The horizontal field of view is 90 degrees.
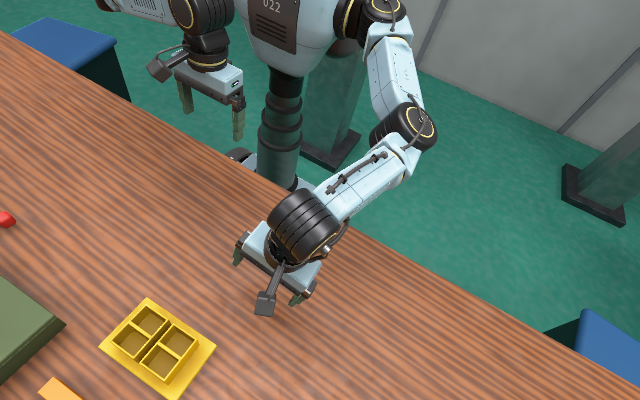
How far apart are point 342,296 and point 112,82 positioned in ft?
5.778

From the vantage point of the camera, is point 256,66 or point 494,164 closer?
point 494,164

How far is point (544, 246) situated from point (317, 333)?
188.6 centimetres

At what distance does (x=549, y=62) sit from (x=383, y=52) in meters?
2.597

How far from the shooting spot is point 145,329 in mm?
546

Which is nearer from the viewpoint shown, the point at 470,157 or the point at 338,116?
the point at 338,116

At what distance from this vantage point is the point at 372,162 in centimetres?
46.7

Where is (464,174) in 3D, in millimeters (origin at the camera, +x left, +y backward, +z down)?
(-992, -2191, -175)

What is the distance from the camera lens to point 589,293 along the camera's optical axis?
1765mm

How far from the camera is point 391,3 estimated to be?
2.204 ft

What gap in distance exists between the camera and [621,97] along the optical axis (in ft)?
7.916

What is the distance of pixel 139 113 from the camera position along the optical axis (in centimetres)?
87.4

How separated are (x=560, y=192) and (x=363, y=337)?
233.6 cm

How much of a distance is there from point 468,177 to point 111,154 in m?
2.070

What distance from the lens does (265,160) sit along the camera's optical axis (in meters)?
1.173

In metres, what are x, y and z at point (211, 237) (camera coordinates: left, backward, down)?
(0.233, -0.686, 0.081)

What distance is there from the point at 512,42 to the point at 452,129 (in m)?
0.841

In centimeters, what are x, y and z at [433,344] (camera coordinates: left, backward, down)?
(-22.5, -63.3, 28.7)

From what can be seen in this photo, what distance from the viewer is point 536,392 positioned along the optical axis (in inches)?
24.15

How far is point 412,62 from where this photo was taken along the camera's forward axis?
66.7cm

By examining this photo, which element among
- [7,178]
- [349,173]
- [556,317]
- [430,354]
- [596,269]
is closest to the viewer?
[349,173]

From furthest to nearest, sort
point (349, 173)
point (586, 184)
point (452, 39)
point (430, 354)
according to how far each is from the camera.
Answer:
1. point (452, 39)
2. point (586, 184)
3. point (430, 354)
4. point (349, 173)

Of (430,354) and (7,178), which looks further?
(7,178)
